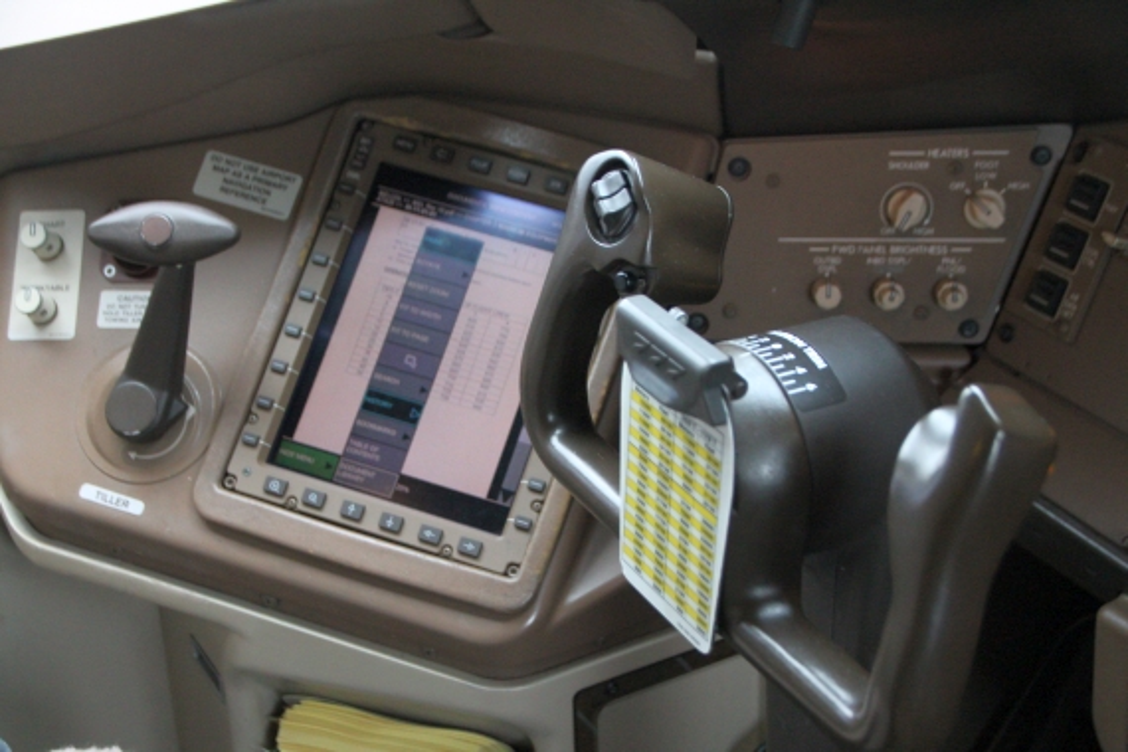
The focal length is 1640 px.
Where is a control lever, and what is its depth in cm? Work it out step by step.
Position in the image: (165, 307)
Opposite edges: (143, 442), (171, 202)
Size in the image = √((171 − 143)² + (442 − 202)²) = 242 px
Actual size ≈ 15.6 cm
Depth = focal length × actual size / size in the image = 1640 × 15.6 / 242 = 105.7 cm
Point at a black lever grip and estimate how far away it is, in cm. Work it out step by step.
Position in the image: (584, 289)
Opposite edges: (549, 468), (659, 167)
Size in the image = √((659 − 549)² + (468 − 167)²) = 320 px
Actual size ≈ 16.1 cm
Depth = focal length × actual size / size in the image = 1640 × 16.1 / 320 = 82.5 cm
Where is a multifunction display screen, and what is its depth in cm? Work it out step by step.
Position in the image: (424, 351)
Opposite edges: (388, 497), (464, 188)
Size in the image = √((464 − 388)² + (497 − 188)²) = 318 px
Actual size ≈ 21.6 cm
Depth = focal length × actual size / size in the image = 1640 × 21.6 / 318 = 111.4 cm
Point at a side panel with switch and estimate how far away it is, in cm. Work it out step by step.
Position in the image: (881, 228)
Opposite edges: (727, 256), (1039, 200)
Size in the image = √((1039 − 727)² + (256 − 200)²) = 317 px
Actual size ≈ 21.0 cm
Depth = focal length × actual size / size in the image = 1640 × 21.0 / 317 = 108.6 cm
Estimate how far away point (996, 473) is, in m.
0.678
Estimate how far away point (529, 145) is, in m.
1.130
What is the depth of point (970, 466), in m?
0.679
